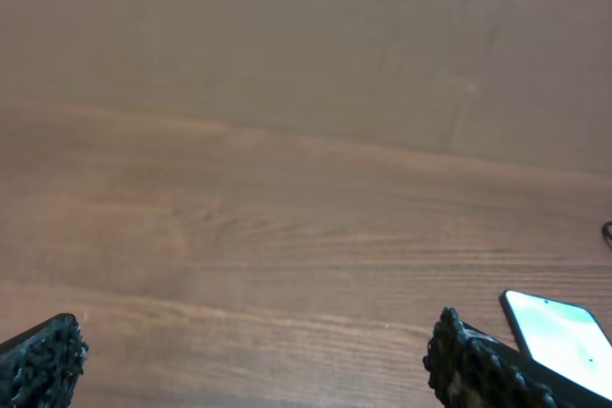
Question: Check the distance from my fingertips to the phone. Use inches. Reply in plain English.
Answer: Measured from the fingertips, the phone is 12.9 in away.

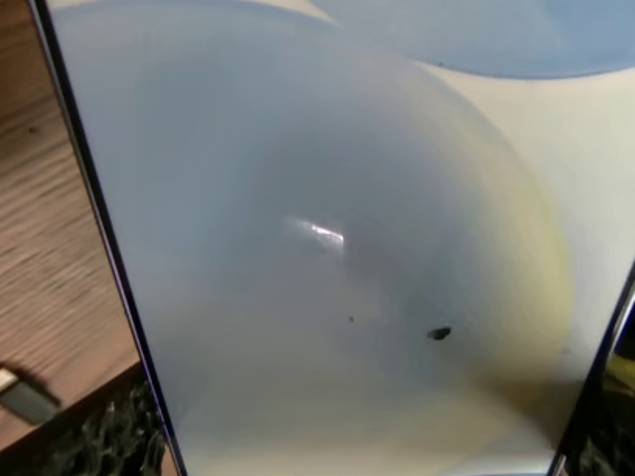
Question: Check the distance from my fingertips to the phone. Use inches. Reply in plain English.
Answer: Measured from the fingertips, the phone is 2.3 in away.

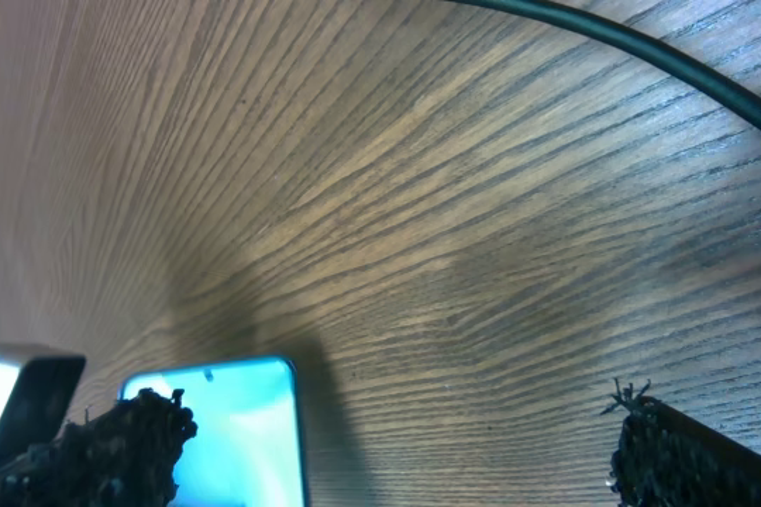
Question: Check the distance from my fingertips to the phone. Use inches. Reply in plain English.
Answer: Measured from the fingertips, the phone is 5.4 in away.

